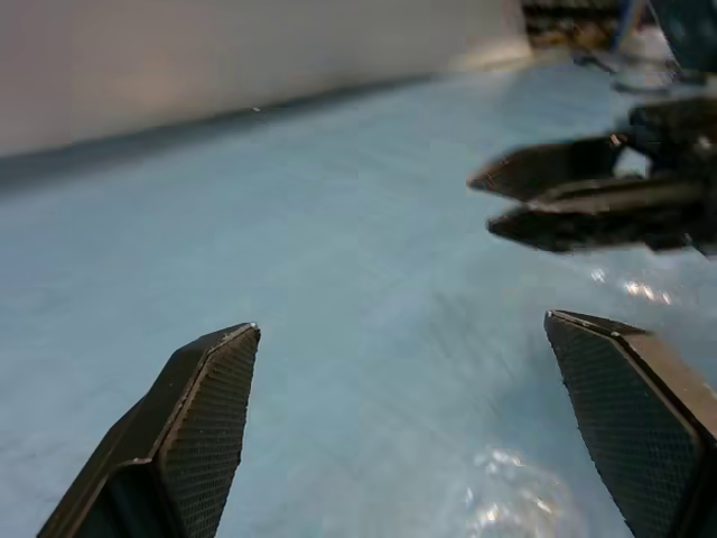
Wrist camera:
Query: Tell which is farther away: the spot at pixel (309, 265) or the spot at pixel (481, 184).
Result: spot at pixel (309, 265)
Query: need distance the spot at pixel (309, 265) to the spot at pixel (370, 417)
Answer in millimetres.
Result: 128
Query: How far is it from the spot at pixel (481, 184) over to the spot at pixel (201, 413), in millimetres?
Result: 185
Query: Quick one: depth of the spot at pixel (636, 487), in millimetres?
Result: 72
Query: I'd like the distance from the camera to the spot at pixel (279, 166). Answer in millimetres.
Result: 450
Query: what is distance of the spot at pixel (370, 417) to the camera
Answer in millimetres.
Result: 192
